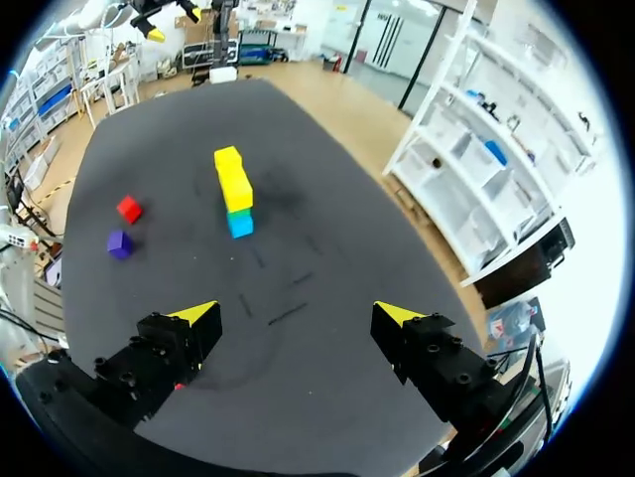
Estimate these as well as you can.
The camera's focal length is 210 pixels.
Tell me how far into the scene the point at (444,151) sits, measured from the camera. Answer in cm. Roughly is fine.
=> 107 cm
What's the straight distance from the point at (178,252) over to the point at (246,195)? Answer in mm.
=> 139 mm
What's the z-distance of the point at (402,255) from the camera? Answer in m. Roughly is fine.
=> 0.34 m
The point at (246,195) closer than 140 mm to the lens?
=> No
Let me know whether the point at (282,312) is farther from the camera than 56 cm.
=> No
